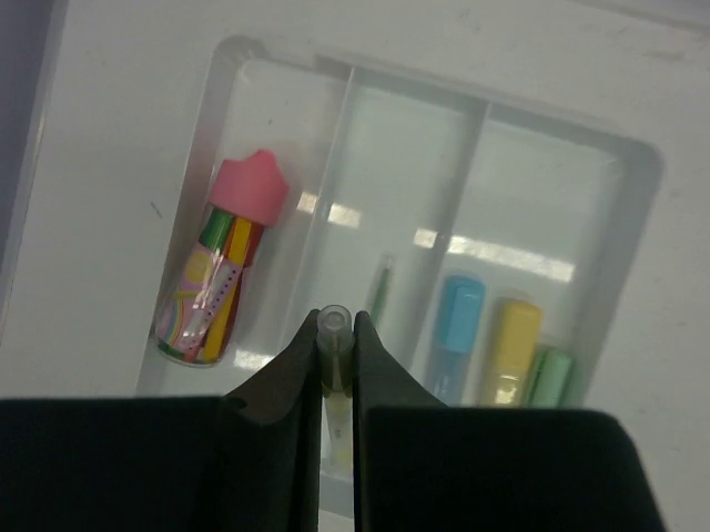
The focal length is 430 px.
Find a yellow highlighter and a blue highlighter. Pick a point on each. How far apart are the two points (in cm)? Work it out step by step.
Yellow highlighter: at (521, 318), depth ≈ 26.5 cm
Blue highlighter: at (462, 294), depth ≈ 26.6 cm
Gap across the image ≈ 4.0 cm
Depth gap = 26.6 − 26.5 = 0.1 cm
Distance = √(gap across the image² + depth gap²) = √(4.0² + 0.1²) = 4.0 cm
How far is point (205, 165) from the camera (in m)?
0.27
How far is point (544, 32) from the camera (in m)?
0.27
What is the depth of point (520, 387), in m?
0.27
